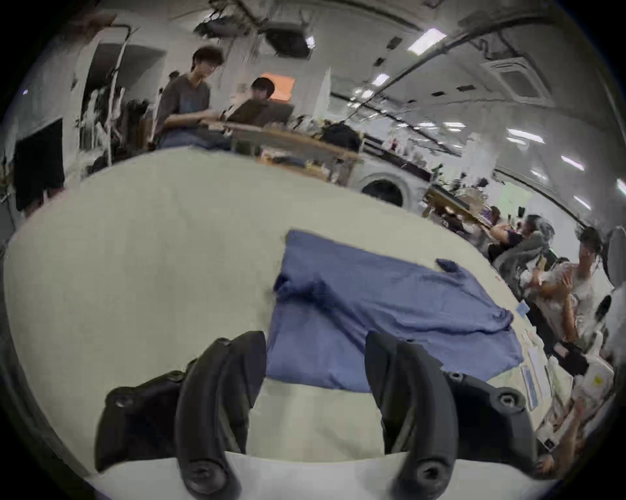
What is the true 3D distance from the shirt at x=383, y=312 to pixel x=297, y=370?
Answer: 153 millimetres.
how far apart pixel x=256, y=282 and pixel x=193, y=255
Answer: 112 millimetres.
